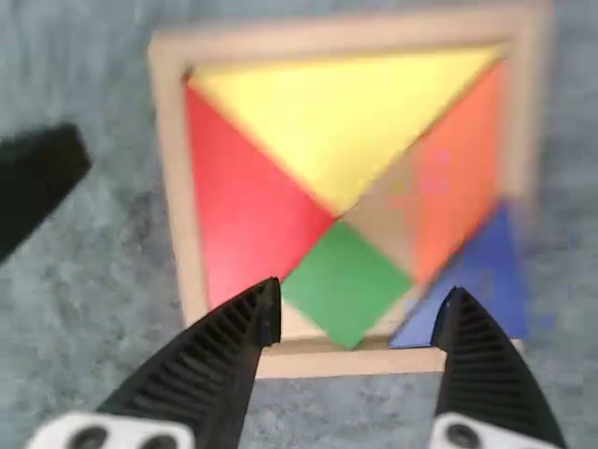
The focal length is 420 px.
Is a green square visible? (Y/N)

Y

At which pixel can you see a wooden tray, and how far away, in millimetres?

(169, 186), 147mm

If I drew a straight line from the surface at (435, 88) to the surface at (104, 31), how long would it be (millimetres)? Just the number.

113

Please tell me the depth of the surface at (482, 313) as seen from the camera. [millimetres] Just the number.

106

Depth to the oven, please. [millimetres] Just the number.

no oven in this image

